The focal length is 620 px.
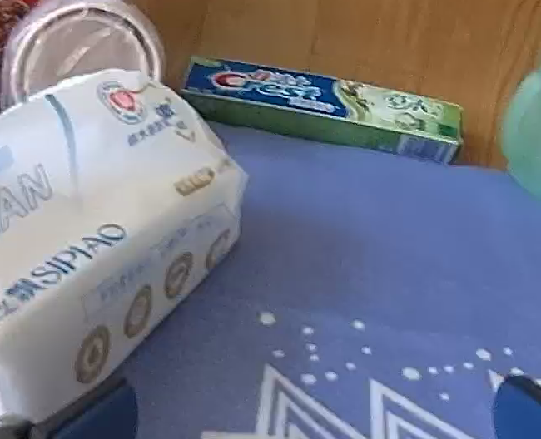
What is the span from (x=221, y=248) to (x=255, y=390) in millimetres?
67

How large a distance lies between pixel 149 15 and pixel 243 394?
366 mm

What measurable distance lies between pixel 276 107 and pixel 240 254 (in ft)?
0.567

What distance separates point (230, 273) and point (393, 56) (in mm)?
281

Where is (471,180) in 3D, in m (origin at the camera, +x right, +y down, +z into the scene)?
(0.130, -0.026, 0.388)

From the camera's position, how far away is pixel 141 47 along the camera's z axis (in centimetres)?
32.8

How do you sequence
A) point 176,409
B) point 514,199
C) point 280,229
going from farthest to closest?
point 514,199, point 280,229, point 176,409

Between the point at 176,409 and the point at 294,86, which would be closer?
the point at 176,409

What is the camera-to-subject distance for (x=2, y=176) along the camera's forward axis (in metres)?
0.160

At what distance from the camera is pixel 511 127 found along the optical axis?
37.3 cm

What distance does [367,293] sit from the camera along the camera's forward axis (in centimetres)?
24.6

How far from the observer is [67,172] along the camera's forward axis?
0.178 m

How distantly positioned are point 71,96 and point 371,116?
0.261 meters

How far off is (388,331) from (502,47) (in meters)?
0.312

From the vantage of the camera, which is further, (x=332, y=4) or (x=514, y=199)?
(x=332, y=4)

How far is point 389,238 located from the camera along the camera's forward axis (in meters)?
0.294

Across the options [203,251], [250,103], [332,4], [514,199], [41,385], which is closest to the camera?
[41,385]

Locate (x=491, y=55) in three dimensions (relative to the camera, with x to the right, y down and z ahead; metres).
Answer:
(0.169, -0.129, 0.447)

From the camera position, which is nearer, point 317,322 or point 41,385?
point 41,385

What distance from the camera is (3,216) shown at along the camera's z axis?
0.158 meters

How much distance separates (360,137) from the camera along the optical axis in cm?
40.9

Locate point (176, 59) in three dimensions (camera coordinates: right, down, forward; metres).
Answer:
(-0.075, -0.126, 0.474)

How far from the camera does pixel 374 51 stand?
1.503 ft
